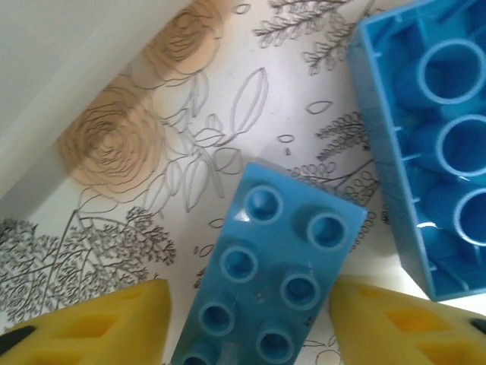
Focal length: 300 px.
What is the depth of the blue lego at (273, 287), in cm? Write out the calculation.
Real size ~ 3.0 cm
Edge pixels: (209, 261), (321, 307)
Apparent size = sqrt((321 - 209)**2 + (307 - 261)**2) = 121 px
Distance = focal length * real size / apparent size = 300 * 3.0 / 121 = 7.4 cm
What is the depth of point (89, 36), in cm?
6.1
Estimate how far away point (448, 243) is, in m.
0.07
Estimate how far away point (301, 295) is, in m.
0.07
